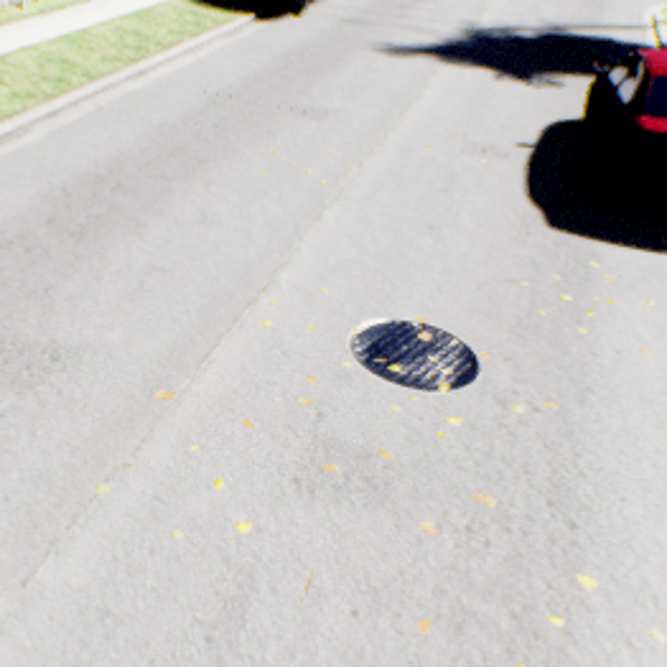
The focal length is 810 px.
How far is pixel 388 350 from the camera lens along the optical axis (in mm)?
7317

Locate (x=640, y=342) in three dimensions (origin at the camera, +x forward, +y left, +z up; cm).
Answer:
(823, -286, -10)

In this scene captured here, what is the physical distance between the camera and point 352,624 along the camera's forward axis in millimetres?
4668

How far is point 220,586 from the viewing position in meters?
4.71

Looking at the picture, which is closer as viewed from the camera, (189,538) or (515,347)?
(189,538)

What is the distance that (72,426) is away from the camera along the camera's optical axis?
5.69 metres

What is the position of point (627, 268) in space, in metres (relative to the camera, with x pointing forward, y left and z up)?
(9.69, -3.22, 0.71)

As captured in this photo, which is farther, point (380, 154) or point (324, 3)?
point (324, 3)

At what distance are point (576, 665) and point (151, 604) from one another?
7.99 feet

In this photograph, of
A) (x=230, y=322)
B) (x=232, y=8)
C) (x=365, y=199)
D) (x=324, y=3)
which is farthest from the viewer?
(x=324, y=3)

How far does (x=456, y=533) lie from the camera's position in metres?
5.49

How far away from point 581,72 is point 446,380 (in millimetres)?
13180

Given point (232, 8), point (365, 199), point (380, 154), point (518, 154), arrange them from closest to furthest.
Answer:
1. point (365, 199)
2. point (380, 154)
3. point (518, 154)
4. point (232, 8)

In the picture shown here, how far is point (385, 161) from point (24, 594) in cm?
849

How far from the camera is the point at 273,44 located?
16714 mm

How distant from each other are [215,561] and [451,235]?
5.82m

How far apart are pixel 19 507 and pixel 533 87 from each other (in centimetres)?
1405

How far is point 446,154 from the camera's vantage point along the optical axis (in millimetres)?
12235

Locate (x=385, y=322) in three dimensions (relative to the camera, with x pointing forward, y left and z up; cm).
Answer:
(774, -44, 9)

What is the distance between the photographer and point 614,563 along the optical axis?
553cm

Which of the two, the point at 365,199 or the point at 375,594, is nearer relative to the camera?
the point at 375,594

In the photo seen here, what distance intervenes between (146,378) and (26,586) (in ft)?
7.26

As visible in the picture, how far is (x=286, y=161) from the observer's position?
11.0m
